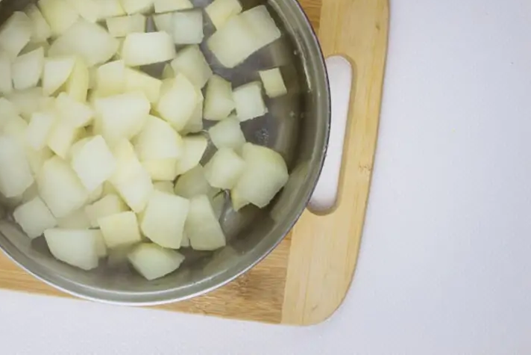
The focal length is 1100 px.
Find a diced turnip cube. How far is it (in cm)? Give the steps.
Location: (130, 177)
Endpoints: (120, 141), (141, 211)
Size in pixels = √((141 - 120)² + (211 - 141)²) = 73 px
Actual size ≈ 3.9 cm
Distance from the camera = focal length × actual size / size in pixels = 1100 × 3.9 / 73 = 58.8 cm
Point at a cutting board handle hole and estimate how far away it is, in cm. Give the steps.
Location: (335, 134)
Endpoints: (321, 212), (343, 57)
Size in pixels = √((343 - 321)² + (212 - 57)²) = 157 px
Actual size ≈ 8.9 cm
Distance from the camera = focal length × actual size / size in pixels = 1100 × 8.9 / 157 = 62.4 cm
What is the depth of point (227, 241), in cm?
60.5
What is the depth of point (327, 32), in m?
0.613
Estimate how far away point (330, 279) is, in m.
0.615
